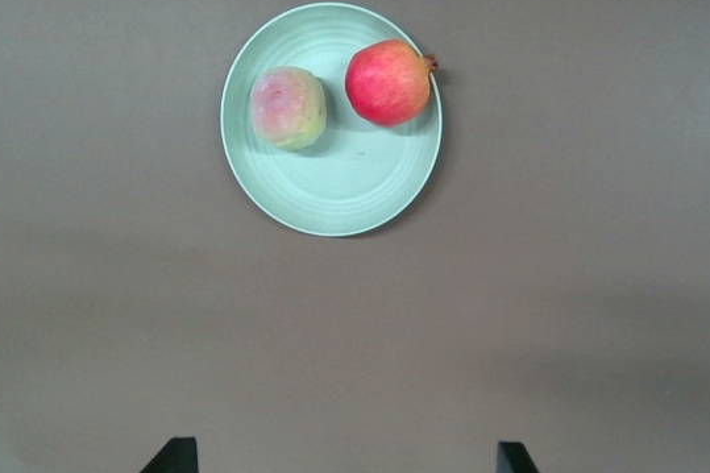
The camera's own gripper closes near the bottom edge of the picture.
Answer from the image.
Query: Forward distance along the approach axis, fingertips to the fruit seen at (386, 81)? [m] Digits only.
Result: 0.31
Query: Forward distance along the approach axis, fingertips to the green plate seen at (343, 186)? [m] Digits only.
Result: 0.39
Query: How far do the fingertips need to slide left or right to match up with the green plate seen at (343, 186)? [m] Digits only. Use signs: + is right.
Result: -0.03
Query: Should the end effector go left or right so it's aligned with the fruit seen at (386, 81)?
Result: right
